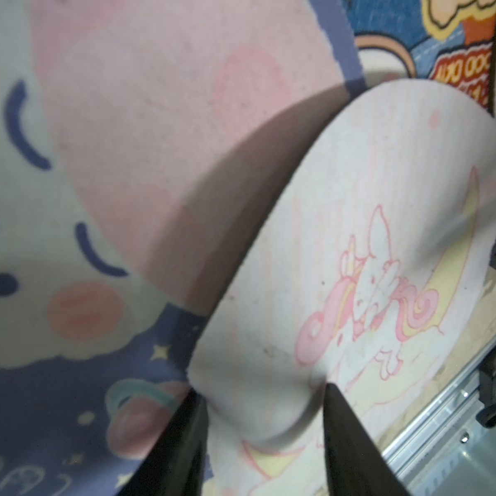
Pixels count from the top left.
If the camera were level and pointing due north, would the unicorn coaster near x=382, y=223 be toward the west or east? Answer in JSON.

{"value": "east"}

Hooking the purple cloud-face coaster near x=16, y=385 and towing it leftward across the picture would take it which way, toward the centre or away from the centre? Answer in JSON.

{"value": "away from the centre"}

